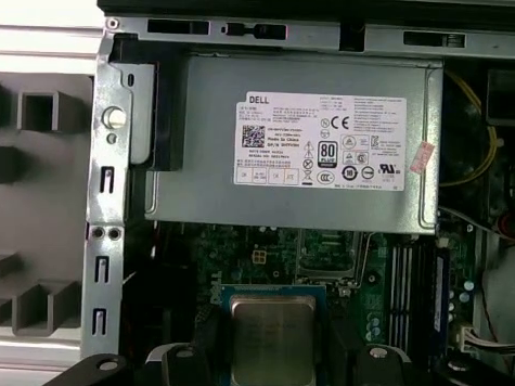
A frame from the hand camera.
[INFO] the white label @ x=305, y=141 long side: 7.7 centimetres
[INFO] the white label @ x=305, y=141_width: 4.2 centimetres
[INFO] depth reading for the white label @ x=305, y=141: 19.5 centimetres
